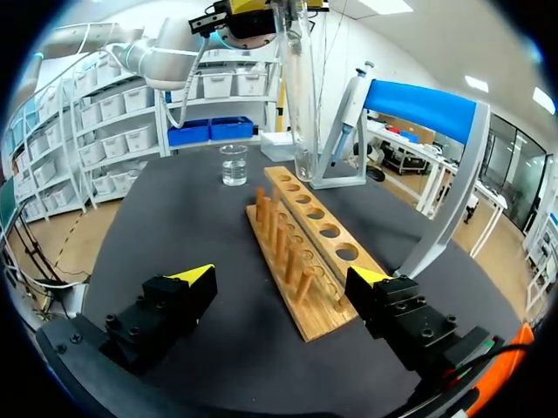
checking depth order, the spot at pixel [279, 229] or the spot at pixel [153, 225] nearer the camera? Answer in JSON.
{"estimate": "spot at pixel [279, 229]"}

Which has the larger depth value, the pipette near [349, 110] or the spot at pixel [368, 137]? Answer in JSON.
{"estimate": "spot at pixel [368, 137]"}

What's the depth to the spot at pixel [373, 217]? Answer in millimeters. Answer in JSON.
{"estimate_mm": 345}

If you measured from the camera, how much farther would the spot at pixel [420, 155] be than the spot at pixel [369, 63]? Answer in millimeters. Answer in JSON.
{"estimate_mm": 1096}

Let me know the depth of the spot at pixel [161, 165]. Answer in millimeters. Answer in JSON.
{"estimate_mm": 511}

